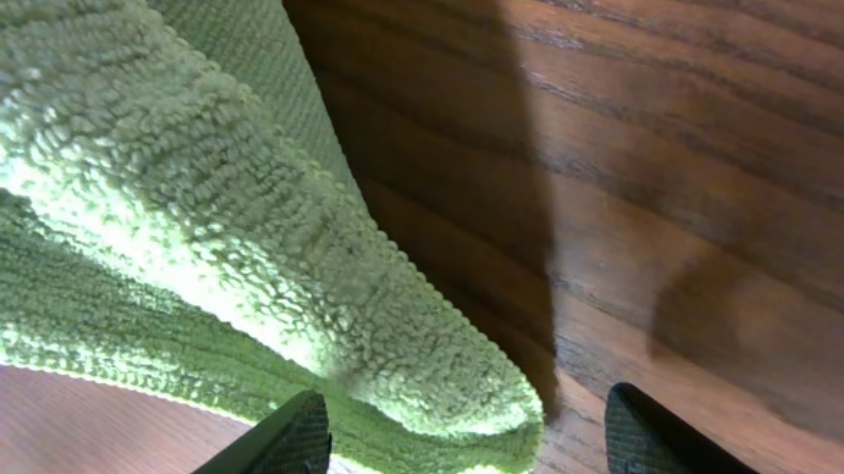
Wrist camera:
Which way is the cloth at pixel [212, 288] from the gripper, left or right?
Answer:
I'd say left.
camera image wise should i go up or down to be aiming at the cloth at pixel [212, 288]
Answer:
The answer is up.
